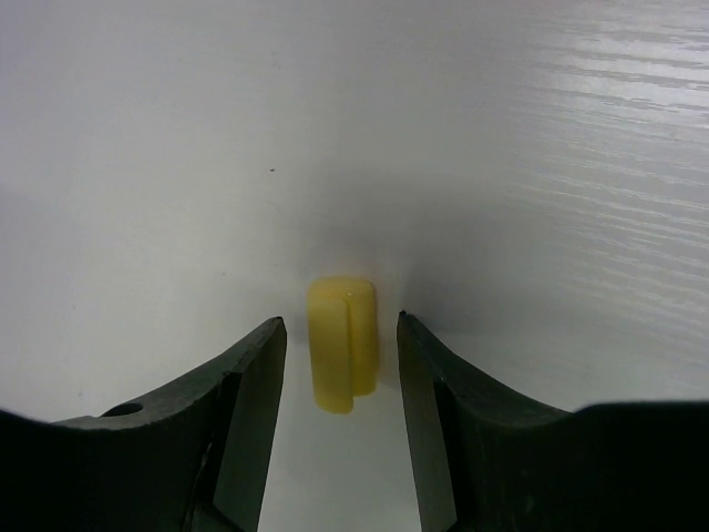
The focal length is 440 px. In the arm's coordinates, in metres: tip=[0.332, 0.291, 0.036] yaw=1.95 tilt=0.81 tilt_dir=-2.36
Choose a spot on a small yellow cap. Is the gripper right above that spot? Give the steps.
Small yellow cap: pixel (341, 355)
Where the gripper would land: (341, 325)
Gap right in the picture ≈ 0.005 m
Gap up in the picture ≈ -0.006 m
Picture right, in the arm's axes = (cos(yaw), sin(yaw)) = (cos(1.95), sin(1.95)) = (-0.370, 0.929)
Picture up, in the arm's axes = (-sin(yaw), cos(yaw)) = (-0.929, -0.370)
Move = gap right × picture right + gap up × picture up = 0.005 × (-0.370, 0.929) + (-0.006) × (-0.929, -0.370) = (0.004, 0.007) m
New position = tip + move = (0.332, 0.291) + (0.004, 0.007) = (0.336, 0.298) m
Distance to move = √(0.004² + 0.007²) = 0.008 m
Lined up (within 0.02 m)? 0.008 < 0.02, so yes
